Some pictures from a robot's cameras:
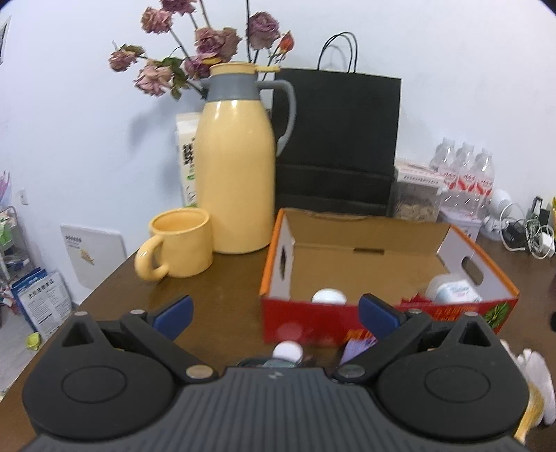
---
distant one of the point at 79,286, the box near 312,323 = point at 79,286
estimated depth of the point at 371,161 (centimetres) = 47
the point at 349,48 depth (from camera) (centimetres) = 47
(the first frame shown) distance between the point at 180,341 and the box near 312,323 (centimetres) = 15
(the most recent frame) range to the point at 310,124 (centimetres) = 47
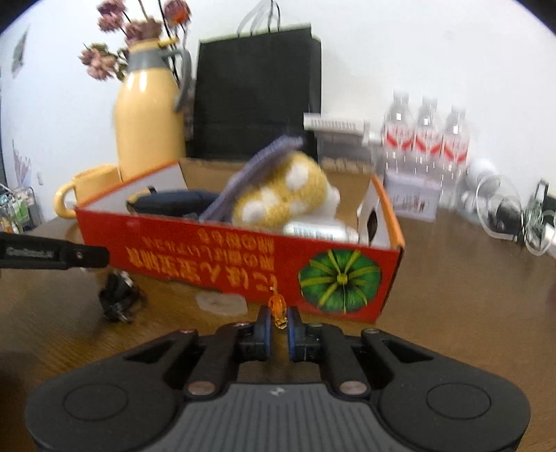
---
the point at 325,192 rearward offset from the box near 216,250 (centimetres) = 6
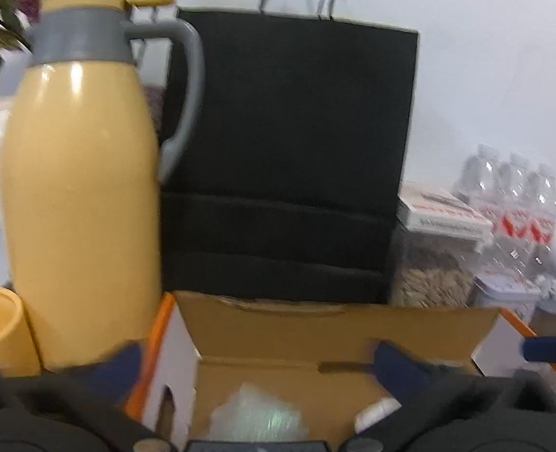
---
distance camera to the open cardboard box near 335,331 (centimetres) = 30
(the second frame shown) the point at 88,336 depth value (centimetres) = 16
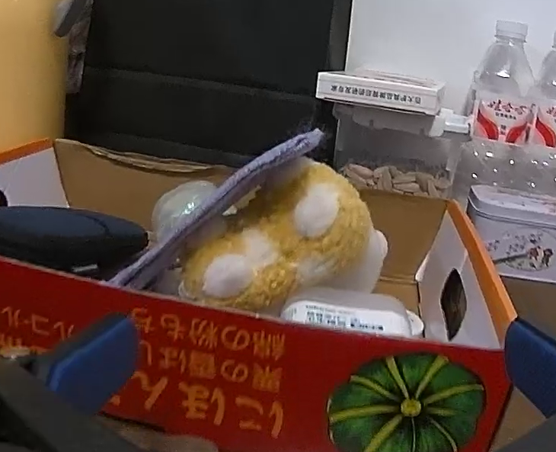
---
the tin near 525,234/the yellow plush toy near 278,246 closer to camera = yellow plush toy
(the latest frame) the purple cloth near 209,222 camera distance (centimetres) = 27
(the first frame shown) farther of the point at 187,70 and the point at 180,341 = point at 187,70
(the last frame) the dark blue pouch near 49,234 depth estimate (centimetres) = 29
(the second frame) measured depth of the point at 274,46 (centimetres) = 36
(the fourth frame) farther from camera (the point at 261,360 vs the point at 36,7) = point at 36,7
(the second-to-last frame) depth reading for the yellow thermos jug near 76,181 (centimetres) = 21
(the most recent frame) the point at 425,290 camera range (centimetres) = 38
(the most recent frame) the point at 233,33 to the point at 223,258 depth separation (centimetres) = 23
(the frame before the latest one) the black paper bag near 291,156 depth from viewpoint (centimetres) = 36
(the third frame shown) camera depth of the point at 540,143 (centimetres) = 46
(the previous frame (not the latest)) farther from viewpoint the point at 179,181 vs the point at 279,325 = point at 179,181
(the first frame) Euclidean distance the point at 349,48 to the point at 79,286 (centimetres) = 148
